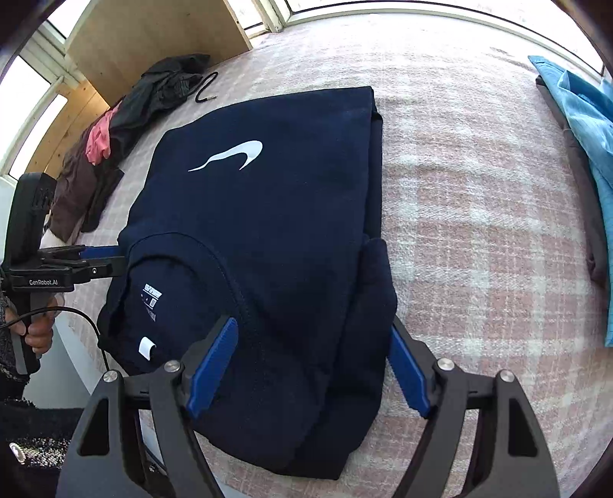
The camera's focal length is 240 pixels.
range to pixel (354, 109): 0.14 metres.
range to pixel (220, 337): 0.09 metres.
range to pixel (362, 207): 0.12 metres.
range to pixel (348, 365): 0.10 metres.
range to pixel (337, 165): 0.13 metres.
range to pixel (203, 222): 0.15 metres.
